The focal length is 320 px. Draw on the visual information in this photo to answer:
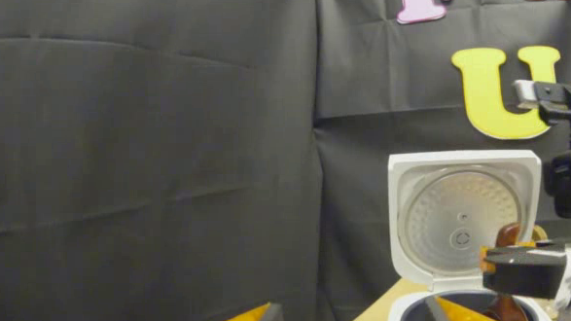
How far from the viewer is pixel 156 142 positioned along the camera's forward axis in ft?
2.429

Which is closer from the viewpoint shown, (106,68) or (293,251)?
(106,68)

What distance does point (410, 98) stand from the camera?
984mm

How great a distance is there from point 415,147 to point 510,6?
71.6 centimetres

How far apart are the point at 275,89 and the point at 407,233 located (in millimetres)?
752

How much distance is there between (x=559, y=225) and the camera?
25.31 inches

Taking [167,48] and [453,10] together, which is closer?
[167,48]

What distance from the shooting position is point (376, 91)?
3.487 feet

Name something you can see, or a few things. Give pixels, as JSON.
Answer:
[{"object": "brown wooden spoon", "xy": [508, 315]}]

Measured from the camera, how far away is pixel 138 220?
2.253 feet

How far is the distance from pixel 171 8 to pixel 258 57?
1.193 feet

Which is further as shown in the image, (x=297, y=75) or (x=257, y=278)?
(x=297, y=75)

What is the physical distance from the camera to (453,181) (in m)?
0.432

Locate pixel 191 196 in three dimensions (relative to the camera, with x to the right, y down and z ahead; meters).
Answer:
(-0.255, 0.104, 0.799)

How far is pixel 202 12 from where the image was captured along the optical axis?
0.839 metres

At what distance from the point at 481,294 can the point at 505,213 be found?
6.84 inches

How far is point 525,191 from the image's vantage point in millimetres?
387

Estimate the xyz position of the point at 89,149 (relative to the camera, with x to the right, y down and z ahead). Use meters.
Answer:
(-0.456, -0.032, 0.610)
